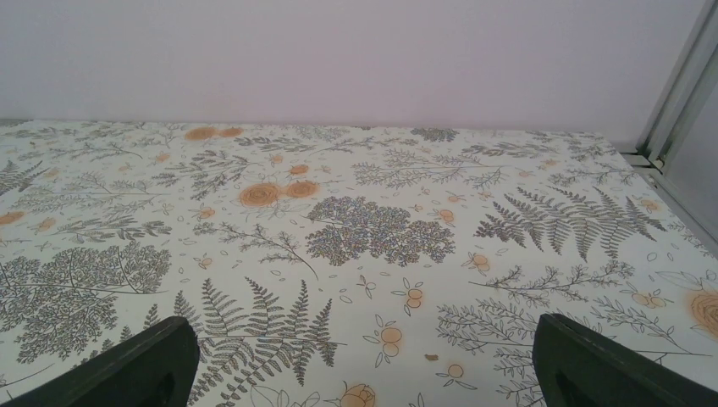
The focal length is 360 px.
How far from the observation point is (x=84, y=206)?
0.351m

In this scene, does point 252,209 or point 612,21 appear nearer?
point 252,209

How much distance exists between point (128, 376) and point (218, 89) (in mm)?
465

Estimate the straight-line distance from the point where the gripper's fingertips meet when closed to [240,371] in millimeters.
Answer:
150

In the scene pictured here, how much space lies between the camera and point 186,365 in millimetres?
92

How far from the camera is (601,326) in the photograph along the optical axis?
0.227 m

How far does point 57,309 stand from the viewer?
251 mm

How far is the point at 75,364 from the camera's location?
8.57 inches

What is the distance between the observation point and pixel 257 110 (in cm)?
48.5

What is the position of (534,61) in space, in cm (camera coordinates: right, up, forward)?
(19.6, 16.3, 40.7)

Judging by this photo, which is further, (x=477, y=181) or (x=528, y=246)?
(x=477, y=181)

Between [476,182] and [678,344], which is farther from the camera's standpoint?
[476,182]

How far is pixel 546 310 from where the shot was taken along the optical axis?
0.237 meters

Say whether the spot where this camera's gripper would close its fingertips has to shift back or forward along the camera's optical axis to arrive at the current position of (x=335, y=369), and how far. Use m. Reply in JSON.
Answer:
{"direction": "forward", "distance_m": 0.115}

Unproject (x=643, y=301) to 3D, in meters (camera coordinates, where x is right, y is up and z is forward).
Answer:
(0.189, -0.063, 0.240)

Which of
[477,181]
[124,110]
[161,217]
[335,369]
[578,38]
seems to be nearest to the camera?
[335,369]

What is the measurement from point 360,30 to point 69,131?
0.419 m

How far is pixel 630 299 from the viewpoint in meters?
0.241

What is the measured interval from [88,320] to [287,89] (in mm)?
327

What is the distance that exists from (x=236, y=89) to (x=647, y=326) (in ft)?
1.565

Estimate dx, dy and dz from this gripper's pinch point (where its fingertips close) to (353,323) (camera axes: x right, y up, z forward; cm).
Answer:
(-0.6, -4.2, 14.0)

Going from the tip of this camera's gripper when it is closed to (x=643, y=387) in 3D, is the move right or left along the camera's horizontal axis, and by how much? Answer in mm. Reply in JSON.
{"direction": "right", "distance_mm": 45}

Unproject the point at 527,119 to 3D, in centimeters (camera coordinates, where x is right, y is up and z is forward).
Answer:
(20.8, 10.9, 44.9)

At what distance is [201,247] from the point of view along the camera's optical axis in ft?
0.977

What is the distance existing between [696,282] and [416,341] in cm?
20.4

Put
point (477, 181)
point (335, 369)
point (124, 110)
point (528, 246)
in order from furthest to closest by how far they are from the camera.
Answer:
point (124, 110), point (477, 181), point (528, 246), point (335, 369)

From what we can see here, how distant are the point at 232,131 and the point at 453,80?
0.287 meters
